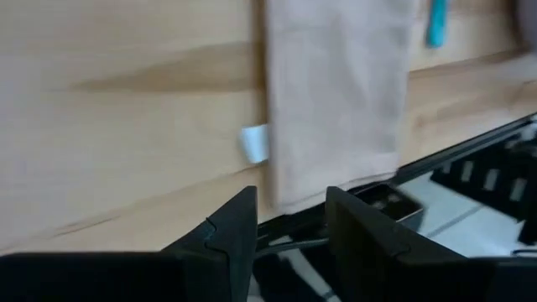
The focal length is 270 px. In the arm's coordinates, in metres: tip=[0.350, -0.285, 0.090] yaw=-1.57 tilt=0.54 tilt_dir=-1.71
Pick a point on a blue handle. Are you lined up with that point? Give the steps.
Blue handle: pixel (435, 28)
Going straight down, the gripper lands at: (219, 137)
Offset right in the picture ≈ 0.188 m
Offset up in the picture ≈ 0.066 m
Picture right, in the arm's axes = (cos(yaw), sin(yaw)) = (cos(-1.57), sin(-1.57)) = (0.001, -1.000)
Picture up, in the arm's axes = (-sin(yaw), cos(yaw)) = (1.000, 0.001)
Move = offset right × picture right + offset up × picture up = 0.188 × (0.001, -1.000) + 0.066 × (1.000, 0.001) = (0.066, -0.188) m
Goal = tip + move = (0.350, -0.285) + (0.066, -0.188) = (0.416, -0.473) m
Distance to move = √(0.066² + (-0.188)²) = 0.199 m
Lined up (within 0.02 m)? 0.199 ≥ 0.02, so no
